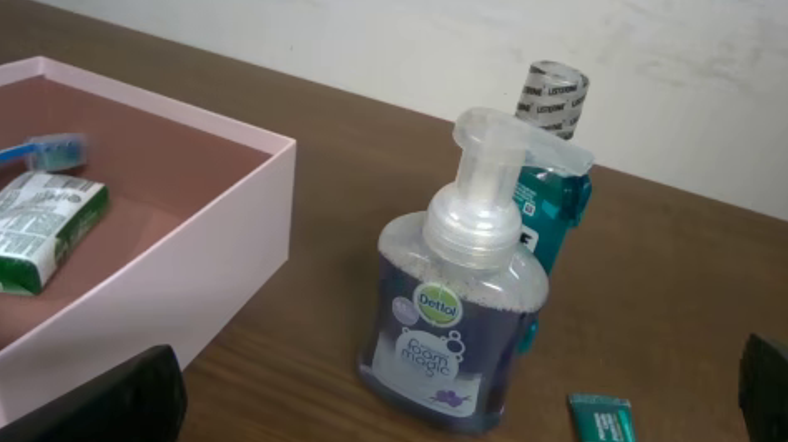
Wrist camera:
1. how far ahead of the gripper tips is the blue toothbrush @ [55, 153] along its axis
about 255 mm
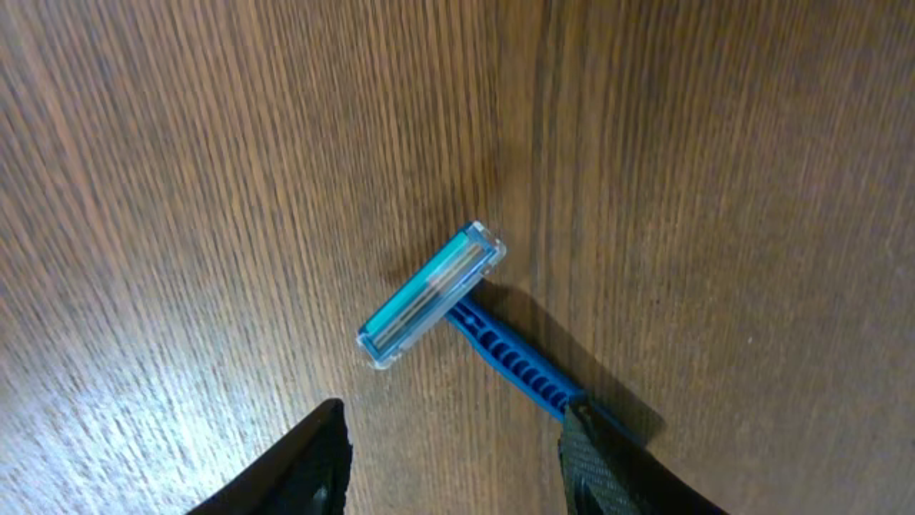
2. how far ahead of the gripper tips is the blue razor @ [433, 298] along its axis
about 25 mm
